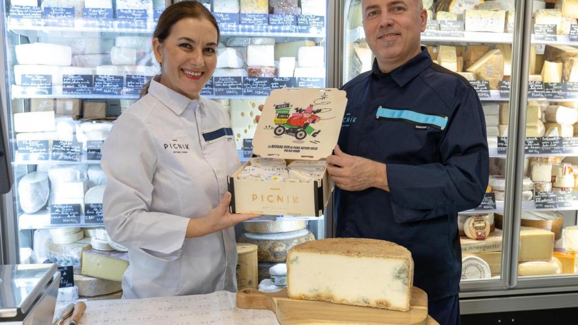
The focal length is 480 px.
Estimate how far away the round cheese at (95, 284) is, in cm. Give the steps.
Edge pixels: (75, 284), (121, 289)
Physical span ≈ 24.5 cm
Apparent span = √((121 − 75)² + (289 − 284)²) = 46 px
Depth = focal length × physical span ÷ apparent span = 480 × 24.5 ÷ 46 = 255.7 cm
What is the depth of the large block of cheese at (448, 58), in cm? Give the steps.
Edge pixels: (450, 45), (450, 70)
Physical span ≈ 13.9 cm
Apparent span = 70 − 45 = 25 px
Depth = focal length × physical span ÷ apparent span = 480 × 13.9 ÷ 25 = 266.9 cm
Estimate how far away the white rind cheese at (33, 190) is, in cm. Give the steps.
Edge pixels: (33, 171), (33, 213)
Physical span ≈ 21.5 cm
Apparent span = 213 − 171 = 42 px
Depth = focal length × physical span ÷ apparent span = 480 × 21.5 ÷ 42 = 245.7 cm
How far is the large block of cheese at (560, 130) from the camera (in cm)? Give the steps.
Edge pixels: (545, 129), (573, 130)
Physical span ≈ 16.9 cm
Apparent span = √((573 − 545)² + (130 − 129)²) = 28 px
Depth = focal length × physical span ÷ apparent span = 480 × 16.9 ÷ 28 = 289.7 cm
